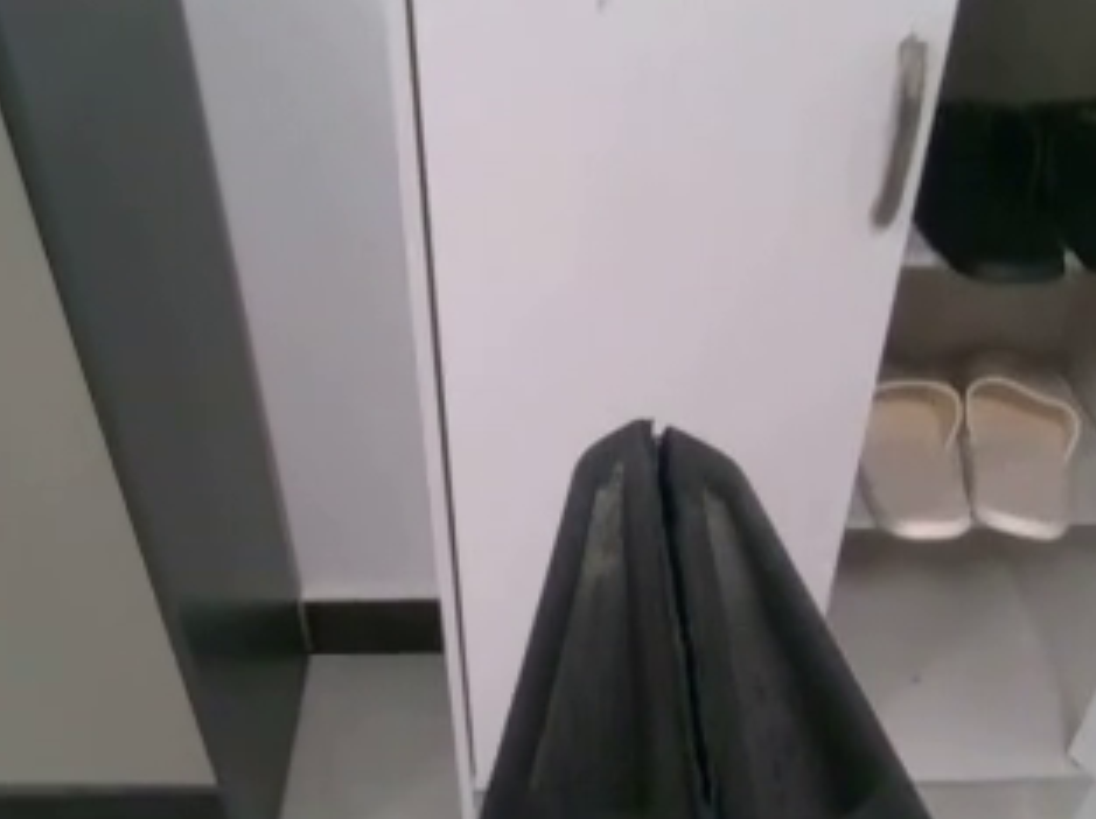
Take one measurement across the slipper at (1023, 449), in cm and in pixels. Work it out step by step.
Actual size: about 7.5 cm
Edge pixels: (968, 449), (1073, 449)
Size in pixels = 1073 - 968 = 105 px
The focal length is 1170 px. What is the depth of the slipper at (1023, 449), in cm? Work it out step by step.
Depth = focal length * actual size / size in pixels = 1170 * 7.5 / 105 = 83.6 cm
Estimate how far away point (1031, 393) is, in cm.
84.5
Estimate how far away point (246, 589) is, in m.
0.92
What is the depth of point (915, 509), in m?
0.79
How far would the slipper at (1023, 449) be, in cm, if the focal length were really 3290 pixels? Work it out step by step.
Depth = focal length * actual size / size in pixels = 3290 * 7.5 / 105 = 235.0 cm
